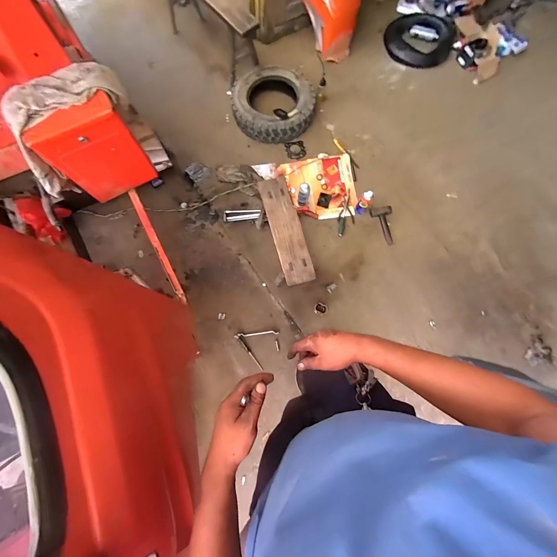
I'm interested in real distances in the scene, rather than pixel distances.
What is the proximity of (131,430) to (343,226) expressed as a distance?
141.5 cm

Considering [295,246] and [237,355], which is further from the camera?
[237,355]

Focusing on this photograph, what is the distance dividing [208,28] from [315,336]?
2.657m

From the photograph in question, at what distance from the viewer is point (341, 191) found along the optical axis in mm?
1614

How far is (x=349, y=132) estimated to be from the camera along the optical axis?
1772mm

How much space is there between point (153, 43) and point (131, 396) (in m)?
2.553

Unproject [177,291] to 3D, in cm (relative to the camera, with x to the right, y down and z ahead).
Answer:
(-38.7, 4.8, 101.5)

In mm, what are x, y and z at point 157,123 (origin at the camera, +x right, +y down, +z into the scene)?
(-1075, -1374, 2355)

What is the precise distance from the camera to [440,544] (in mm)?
163

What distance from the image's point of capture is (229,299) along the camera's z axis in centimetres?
145.7

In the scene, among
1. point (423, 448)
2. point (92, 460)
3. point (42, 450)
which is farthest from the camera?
point (92, 460)

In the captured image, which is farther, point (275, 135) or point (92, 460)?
point (275, 135)

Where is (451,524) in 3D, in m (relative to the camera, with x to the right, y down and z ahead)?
(0.110, 0.157, 0.169)

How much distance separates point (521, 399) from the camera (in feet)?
1.168

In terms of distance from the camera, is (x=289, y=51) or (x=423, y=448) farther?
(x=289, y=51)

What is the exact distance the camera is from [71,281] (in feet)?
1.221

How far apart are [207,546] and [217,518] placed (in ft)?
0.090

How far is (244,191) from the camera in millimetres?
1581

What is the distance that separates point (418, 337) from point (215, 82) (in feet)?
7.747

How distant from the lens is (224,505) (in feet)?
1.187

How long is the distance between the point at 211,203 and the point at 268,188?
497 mm

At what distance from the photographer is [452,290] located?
1.449 meters

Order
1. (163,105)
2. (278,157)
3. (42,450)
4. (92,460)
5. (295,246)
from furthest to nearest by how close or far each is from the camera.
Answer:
(163,105) > (278,157) > (295,246) > (92,460) > (42,450)
